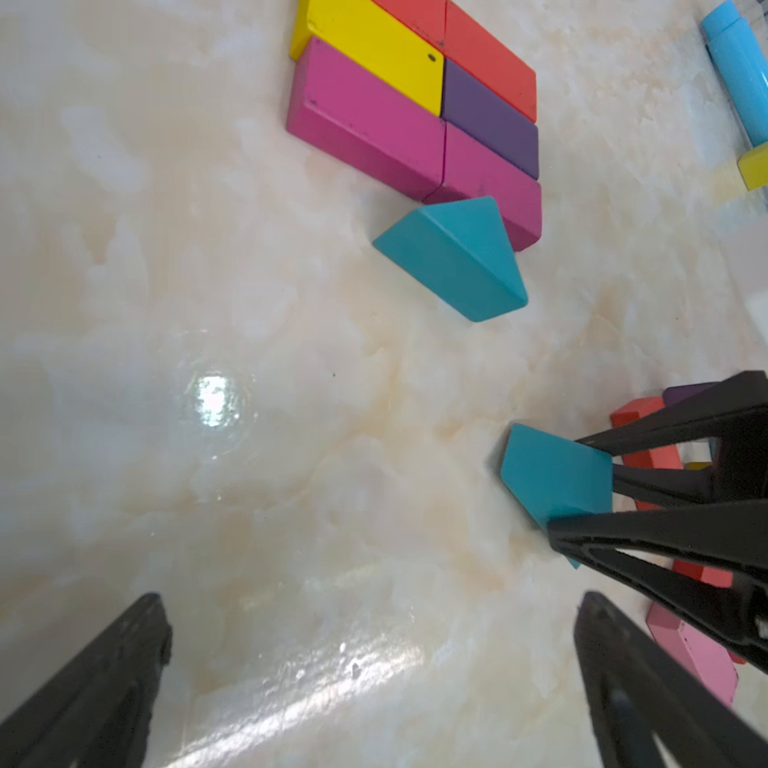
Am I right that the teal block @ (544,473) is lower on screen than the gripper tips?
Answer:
No.
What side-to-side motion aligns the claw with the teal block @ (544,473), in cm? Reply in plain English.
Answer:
The lateral shift required before the jaws line up with the teal block @ (544,473) is 6.6 centimeters right.
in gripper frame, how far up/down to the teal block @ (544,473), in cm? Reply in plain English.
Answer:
The up/down move of the end effector in its own frame that lines it up with the teal block @ (544,473) is 2.4 centimeters down.
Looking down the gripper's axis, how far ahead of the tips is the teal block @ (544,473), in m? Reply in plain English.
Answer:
Only counting the approach direction, the teal block @ (544,473) is forward of the fingertip plane by 0.075 meters.
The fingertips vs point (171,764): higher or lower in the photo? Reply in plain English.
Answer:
The fingertips are higher in the photo.
